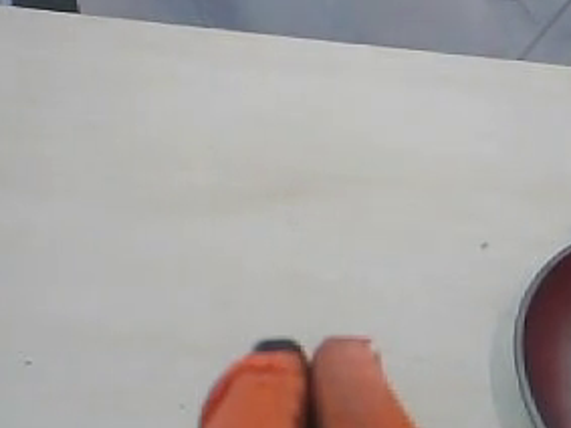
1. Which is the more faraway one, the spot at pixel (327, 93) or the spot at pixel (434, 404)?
The spot at pixel (327, 93)
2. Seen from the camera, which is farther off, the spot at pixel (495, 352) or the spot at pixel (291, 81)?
The spot at pixel (291, 81)
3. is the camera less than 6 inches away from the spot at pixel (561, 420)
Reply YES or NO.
NO
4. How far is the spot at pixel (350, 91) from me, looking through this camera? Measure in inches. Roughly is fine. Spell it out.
Twenty-five inches
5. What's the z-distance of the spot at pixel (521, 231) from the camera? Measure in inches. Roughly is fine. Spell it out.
Twenty inches
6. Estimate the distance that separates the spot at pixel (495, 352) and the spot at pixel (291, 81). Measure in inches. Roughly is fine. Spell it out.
Eleven inches
